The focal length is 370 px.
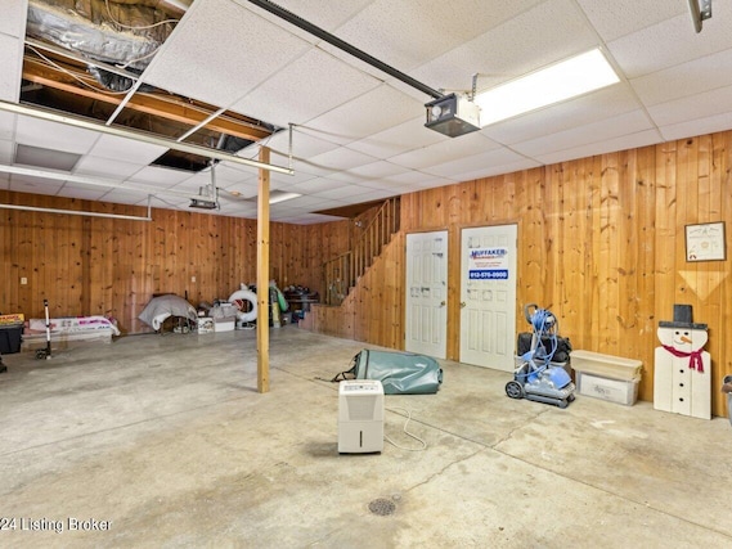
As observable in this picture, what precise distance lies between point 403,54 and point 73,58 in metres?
2.26

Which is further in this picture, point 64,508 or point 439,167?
point 439,167

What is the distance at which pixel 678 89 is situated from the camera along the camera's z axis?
8.99 feet

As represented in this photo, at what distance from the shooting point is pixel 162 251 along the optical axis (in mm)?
8583

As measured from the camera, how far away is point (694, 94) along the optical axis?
281cm

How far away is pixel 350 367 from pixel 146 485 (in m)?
3.18

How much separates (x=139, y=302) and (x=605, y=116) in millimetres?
8887

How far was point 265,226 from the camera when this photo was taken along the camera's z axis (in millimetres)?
4298

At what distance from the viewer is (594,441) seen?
2982 mm

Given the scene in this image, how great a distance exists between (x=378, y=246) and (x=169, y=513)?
585cm

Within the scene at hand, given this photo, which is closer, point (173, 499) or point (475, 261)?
point (173, 499)

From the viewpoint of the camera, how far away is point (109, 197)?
24.0 ft

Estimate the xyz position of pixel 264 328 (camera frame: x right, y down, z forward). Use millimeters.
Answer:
(-1151, 618, 4302)

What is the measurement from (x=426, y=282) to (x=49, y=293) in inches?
278

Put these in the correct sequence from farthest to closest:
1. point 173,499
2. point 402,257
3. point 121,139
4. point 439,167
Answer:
point 402,257 > point 439,167 > point 121,139 > point 173,499

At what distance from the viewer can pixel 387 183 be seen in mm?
5822

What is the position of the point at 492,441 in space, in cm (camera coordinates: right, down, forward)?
(104, 137, 300)

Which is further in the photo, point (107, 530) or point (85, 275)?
point (85, 275)

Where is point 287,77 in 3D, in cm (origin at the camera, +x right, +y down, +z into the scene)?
(-57, -144, 274)

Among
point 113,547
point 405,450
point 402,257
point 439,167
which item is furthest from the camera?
point 402,257

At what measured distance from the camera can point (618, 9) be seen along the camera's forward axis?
1954mm

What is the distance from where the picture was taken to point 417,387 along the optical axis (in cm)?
420

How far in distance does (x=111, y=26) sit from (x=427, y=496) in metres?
3.33
